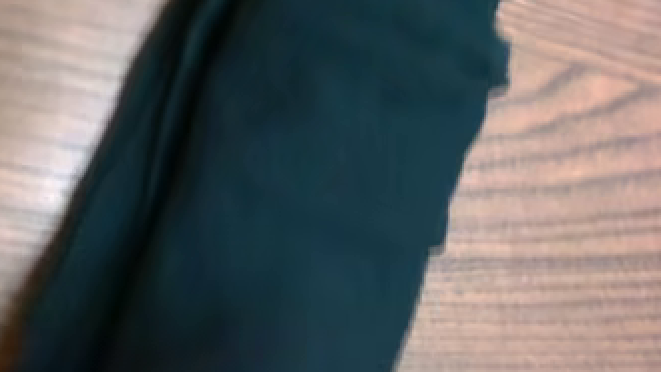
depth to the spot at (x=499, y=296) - 23.9 centimetres
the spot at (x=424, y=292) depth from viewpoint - 22.6 centimetres
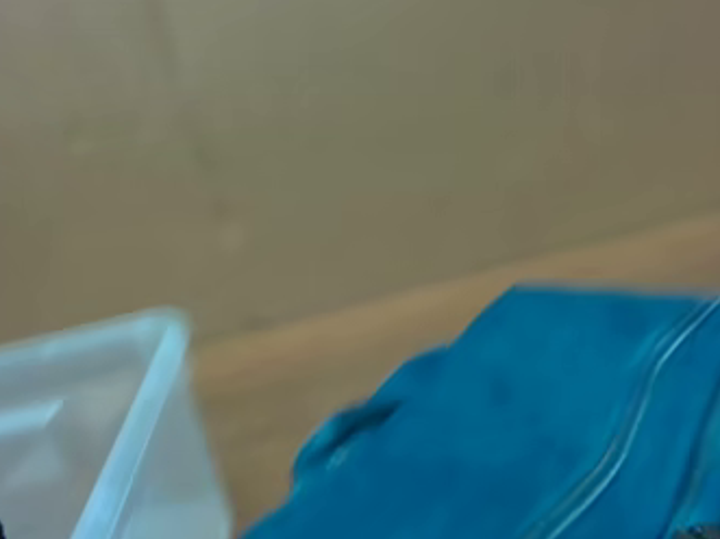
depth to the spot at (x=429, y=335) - 56.8 centimetres
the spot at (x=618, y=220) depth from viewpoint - 64.5 centimetres
